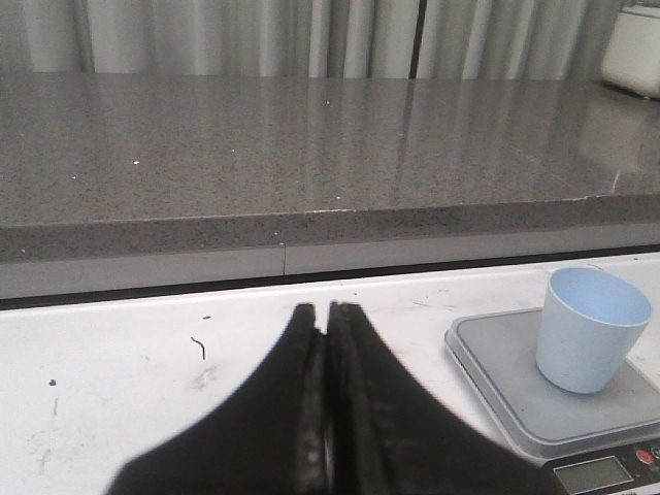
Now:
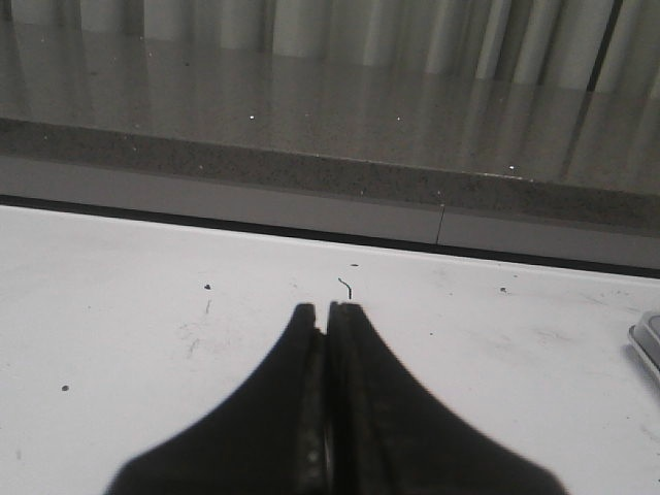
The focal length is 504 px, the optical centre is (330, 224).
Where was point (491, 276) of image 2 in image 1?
[334, 300]
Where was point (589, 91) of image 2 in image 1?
[411, 79]
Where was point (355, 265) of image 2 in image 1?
[207, 317]
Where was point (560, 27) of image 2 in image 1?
[378, 21]
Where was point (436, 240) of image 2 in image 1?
[283, 272]
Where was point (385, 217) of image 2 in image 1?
[230, 261]
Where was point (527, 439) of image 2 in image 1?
hidden
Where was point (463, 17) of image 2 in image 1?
[287, 18]
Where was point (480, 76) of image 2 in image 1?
[313, 74]
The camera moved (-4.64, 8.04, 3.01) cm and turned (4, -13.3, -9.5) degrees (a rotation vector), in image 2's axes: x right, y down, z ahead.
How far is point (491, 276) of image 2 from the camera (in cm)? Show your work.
Same point in image 1: (334, 300)
Lens distortion: small
Without the rotation = (334, 300) rotated by (-4, 13.3, 9.5) degrees = (437, 349)
Disparity in y = 349 − 276 = 73 px
Pixels from centre = 349 − 224 = 125 px
Depth = (focal length × move down − pixels from centre × move ahead) / disparity = (504 × 8.04 − 125 × 3.01) / 73 = (4052.16 − 376.25) / 73 = 3675.91 / 73 = 50.4 cm
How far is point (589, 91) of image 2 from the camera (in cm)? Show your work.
Same point in image 1: (411, 79)
Lens distortion: small
Without the rotation = (411, 79) rotated by (-4, 13.3, 9.5) degrees = (557, 133)
Disparity in y = 133 − 91 = 42 px
Pixels from centre = 133 − 224 = -91 px
Depth = (focal length × move down − pixels from centre × move ahead) / disparity = (504 × 8.04 − (-91) × 3.01) / 42 = (4052.16 − (-273.91)) / 42 = 4326.07 / 42 = 103.0 cm
